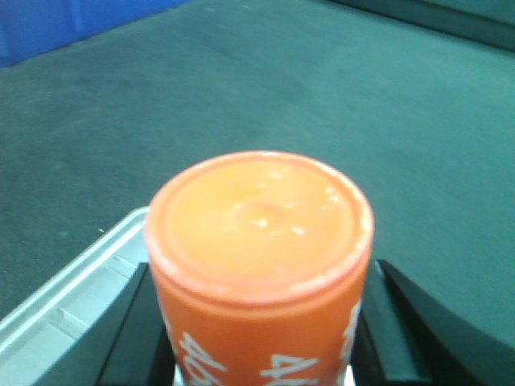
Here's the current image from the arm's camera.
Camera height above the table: 206 mm
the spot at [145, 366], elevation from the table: 133 mm
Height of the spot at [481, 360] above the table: 146 mm
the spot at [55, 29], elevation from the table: 22 mm
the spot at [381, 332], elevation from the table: 134 mm
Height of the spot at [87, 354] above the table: 133 mm
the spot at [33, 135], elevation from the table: 0 mm
